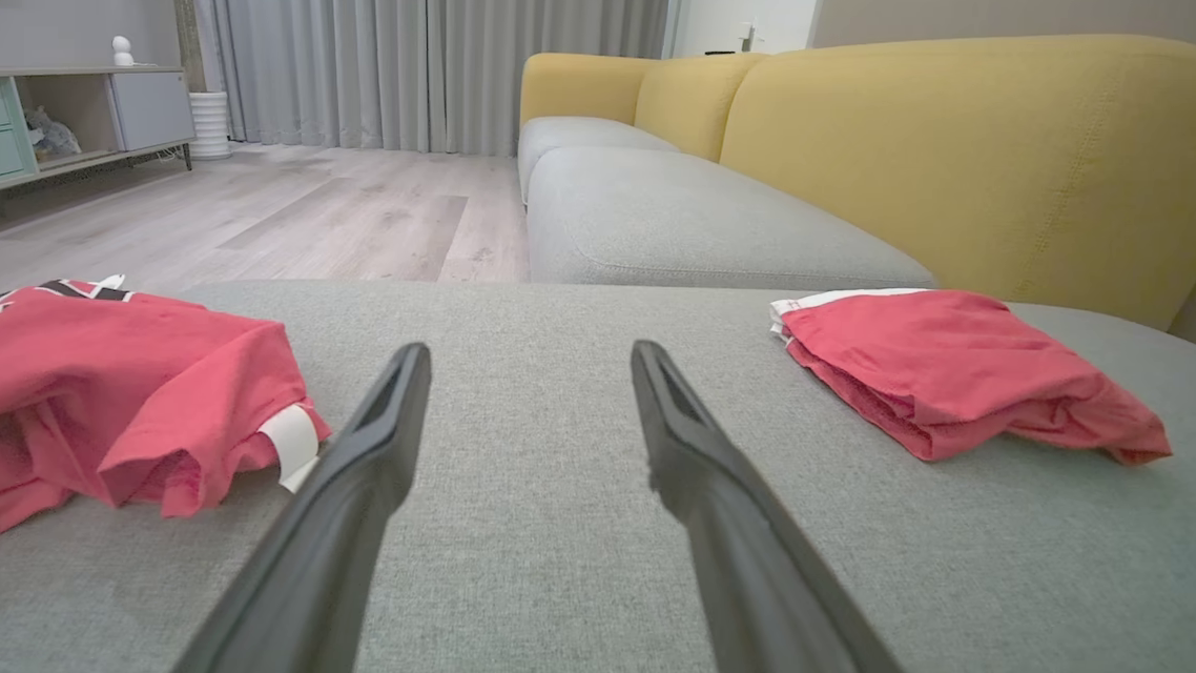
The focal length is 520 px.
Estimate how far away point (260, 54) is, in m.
3.35
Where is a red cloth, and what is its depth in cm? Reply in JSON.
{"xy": [931, 359], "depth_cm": 29.1}
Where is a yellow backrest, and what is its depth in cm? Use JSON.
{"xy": [1002, 150], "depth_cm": 70.2}
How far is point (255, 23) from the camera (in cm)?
327.9
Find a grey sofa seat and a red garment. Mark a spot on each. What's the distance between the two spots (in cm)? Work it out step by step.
Grey sofa seat: pixel (646, 217), depth ~ 81.8 cm
Red garment: pixel (90, 390), depth ~ 20.6 cm
Offset across the image ~ 41.4 cm
Depth offset = 81.8 - 20.6 = 61.2 cm
Straight-line distance = sqrt(offset across the image**2 + depth offset**2) = sqrt(41.4**2 + 61.2**2) = 73.9 cm
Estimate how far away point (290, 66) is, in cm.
339.0
